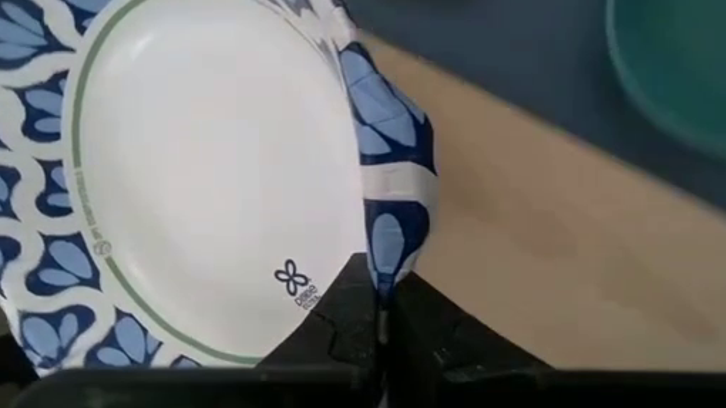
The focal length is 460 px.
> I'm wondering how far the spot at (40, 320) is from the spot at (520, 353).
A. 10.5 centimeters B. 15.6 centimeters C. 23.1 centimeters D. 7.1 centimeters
B
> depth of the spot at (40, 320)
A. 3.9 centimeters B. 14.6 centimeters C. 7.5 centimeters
B
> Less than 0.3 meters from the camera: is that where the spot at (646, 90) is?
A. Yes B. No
A
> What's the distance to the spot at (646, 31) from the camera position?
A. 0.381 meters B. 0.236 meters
B
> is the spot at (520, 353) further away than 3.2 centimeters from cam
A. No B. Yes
B
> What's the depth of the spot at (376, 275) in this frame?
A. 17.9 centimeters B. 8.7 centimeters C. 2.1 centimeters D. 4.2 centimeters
B
